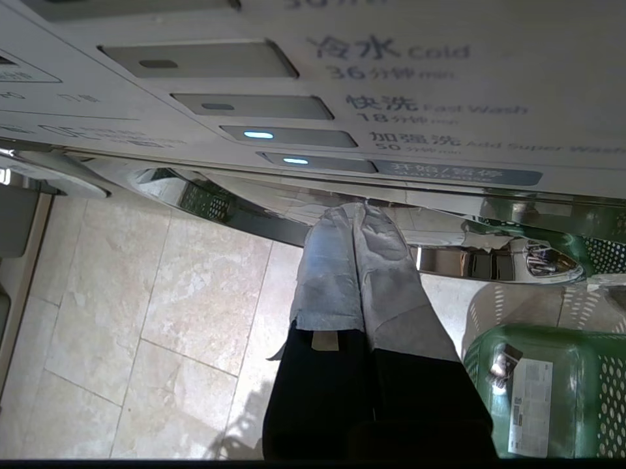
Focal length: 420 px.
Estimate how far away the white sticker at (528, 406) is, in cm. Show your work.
Physical span ≈ 7.4 cm
Endpoints: (510, 406), (549, 408)
Span in pixels = sqrt((549 - 510)^2 + (408 - 406)^2) = 39 px
Distance = focal length * physical span / span in pixels = 420 * 7.4 / 39 = 79.7 cm
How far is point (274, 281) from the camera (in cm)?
108.8
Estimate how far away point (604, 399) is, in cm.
76.1
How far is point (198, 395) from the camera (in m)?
1.12
